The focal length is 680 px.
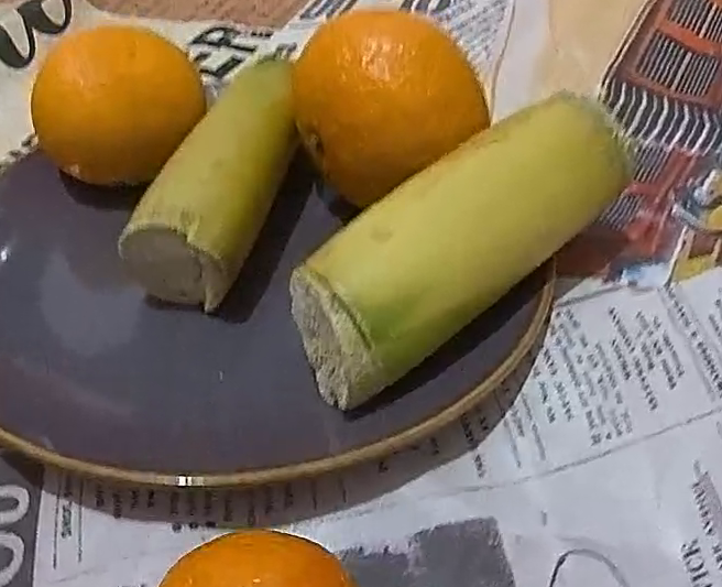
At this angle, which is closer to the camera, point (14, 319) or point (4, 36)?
point (14, 319)

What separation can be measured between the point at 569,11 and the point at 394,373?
25.0 cm

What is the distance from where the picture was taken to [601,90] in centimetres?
27.2

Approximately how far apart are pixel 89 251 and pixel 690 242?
20.0cm

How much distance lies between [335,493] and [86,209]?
5.68 inches

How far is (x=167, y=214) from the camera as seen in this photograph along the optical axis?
0.567ft

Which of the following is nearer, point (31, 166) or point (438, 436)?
point (438, 436)

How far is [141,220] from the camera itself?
17.2cm

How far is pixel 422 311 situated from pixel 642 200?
0.114m

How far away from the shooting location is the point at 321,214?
0.224m

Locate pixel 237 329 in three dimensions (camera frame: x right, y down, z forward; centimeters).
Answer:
(-3.5, 1.0, 18.9)

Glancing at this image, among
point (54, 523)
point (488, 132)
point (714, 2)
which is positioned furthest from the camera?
point (714, 2)

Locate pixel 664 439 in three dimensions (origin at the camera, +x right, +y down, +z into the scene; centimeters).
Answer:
(7.9, 3.3, 16.0)

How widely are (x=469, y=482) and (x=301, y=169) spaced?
131mm

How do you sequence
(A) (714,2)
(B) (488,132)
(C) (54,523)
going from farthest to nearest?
(A) (714,2) > (B) (488,132) > (C) (54,523)

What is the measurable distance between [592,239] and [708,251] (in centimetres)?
4.1

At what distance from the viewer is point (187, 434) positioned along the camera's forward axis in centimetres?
15.5

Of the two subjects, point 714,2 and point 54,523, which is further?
point 714,2

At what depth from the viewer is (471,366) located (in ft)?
0.533

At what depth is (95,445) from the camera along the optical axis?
0.476 ft

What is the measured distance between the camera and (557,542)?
0.473ft

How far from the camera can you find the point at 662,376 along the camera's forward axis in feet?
0.567

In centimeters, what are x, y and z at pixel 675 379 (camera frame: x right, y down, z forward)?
(8.6, 1.9, 17.2)
